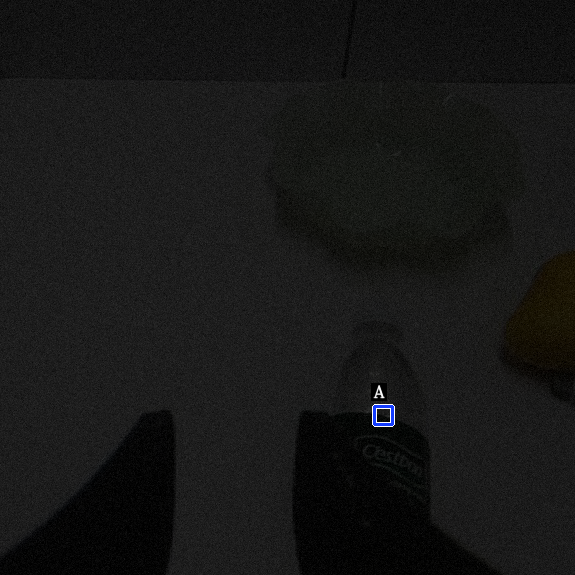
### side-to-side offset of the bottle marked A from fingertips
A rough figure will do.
3 inches to the right

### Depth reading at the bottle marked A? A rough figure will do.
roughly 14 inches

